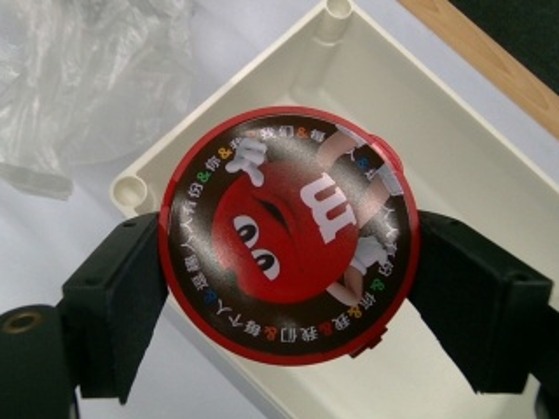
**Question:** How much is the distance from the white tray at x=498, y=175 to the candy tin at x=287, y=236?
**Answer:** 8.8 inches

**Question:** How much is the distance from the spot at x=137, y=294 to the spot at x=128, y=137?
**Answer:** 9.0 inches

**Question:** How much is the distance from the spot at x=470, y=199 to the spot at x=476, y=205?
**Answer:** 0.2 inches

**Question:** How much is the distance from the spot at x=418, y=240 to the spot at x=491, y=259?
**Answer:** 0.6 inches

**Question:** From the viewpoint of this shot, is the spot at x=470, y=199 under 6 inches away? Yes or no?
**Answer:** No

**Question:** Tell me whether the white tray at x=498, y=175 is closer to the camera than the candy tin at x=287, y=236. Yes or no?
**Answer:** No

